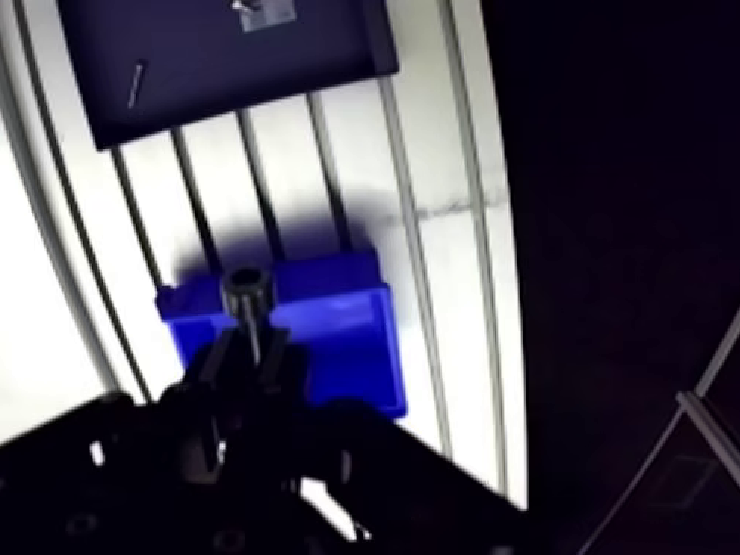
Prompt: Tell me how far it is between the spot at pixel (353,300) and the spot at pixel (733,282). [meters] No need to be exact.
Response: Roughly 1.53 metres.

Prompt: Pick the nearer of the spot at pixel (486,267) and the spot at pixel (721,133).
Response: The spot at pixel (486,267) is nearer.

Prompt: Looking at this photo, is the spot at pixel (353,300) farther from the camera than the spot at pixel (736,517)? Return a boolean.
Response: False

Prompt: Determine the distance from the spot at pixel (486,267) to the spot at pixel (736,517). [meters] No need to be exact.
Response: Estimated: 2.27 metres.

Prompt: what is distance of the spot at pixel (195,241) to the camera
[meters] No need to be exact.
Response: 0.41 metres.

